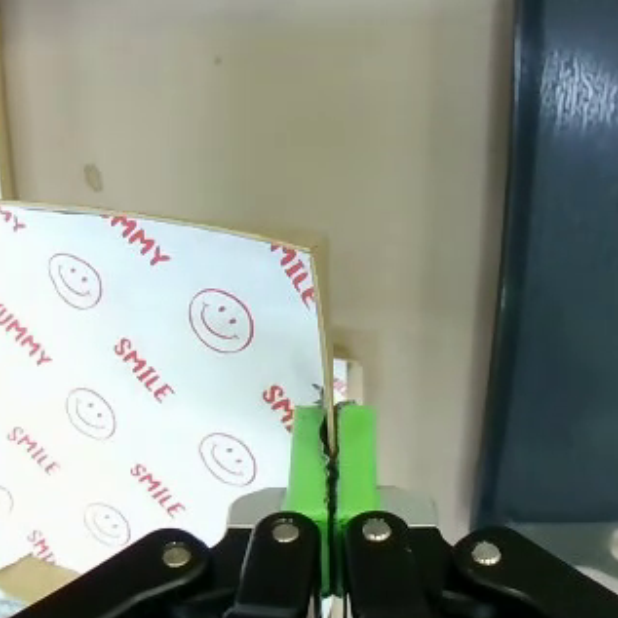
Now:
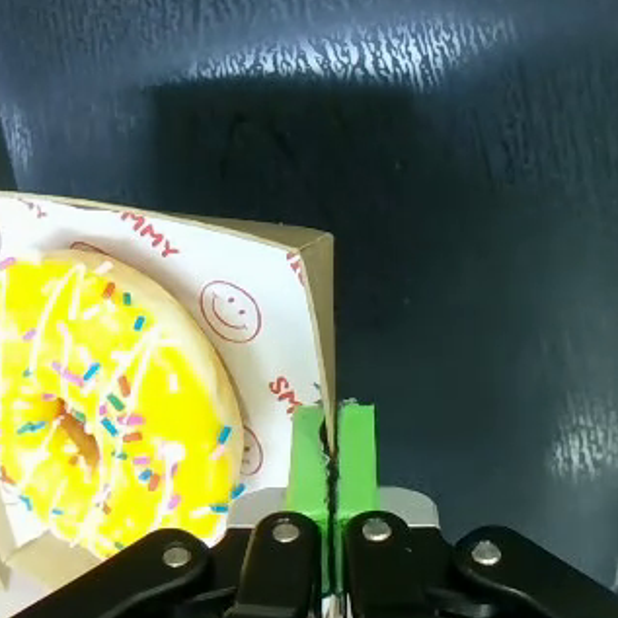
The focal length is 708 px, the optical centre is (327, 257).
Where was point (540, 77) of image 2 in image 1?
out of view
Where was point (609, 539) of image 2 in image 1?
out of view
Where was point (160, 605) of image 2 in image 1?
on the gripper
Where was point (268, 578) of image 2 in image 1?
on the gripper
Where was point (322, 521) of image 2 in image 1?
on the gripper
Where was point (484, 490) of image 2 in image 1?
out of view
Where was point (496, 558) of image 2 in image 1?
on the gripper
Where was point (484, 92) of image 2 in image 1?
out of view
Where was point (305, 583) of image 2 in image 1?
on the gripper
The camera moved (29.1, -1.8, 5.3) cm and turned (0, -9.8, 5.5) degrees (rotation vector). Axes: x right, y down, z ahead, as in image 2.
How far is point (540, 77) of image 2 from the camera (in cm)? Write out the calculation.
Same point in image 1: out of view, so can't triangulate
Depth ~ 21.8 cm
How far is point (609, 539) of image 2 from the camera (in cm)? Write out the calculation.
Same point in image 1: out of view, so can't triangulate
Depth ~ 27.9 cm
